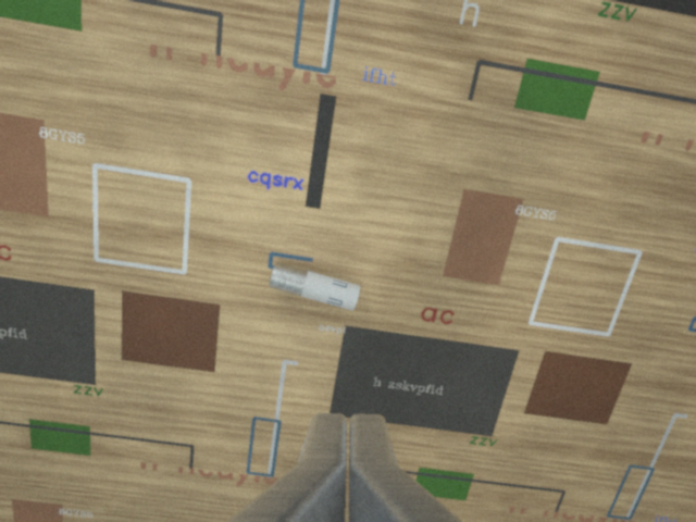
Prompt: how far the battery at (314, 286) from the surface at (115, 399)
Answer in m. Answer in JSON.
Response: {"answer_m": 0.217}

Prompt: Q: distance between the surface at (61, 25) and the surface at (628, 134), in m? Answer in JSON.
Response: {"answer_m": 0.413}

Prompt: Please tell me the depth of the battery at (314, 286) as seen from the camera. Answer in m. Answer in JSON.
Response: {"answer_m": 0.339}

